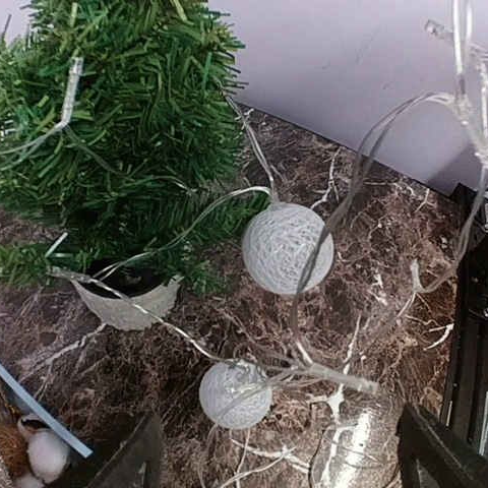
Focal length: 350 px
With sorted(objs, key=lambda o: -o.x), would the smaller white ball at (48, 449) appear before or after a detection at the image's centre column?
After

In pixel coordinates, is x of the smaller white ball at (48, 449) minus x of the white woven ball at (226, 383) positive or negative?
Negative

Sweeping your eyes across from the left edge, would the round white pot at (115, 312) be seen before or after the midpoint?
Before

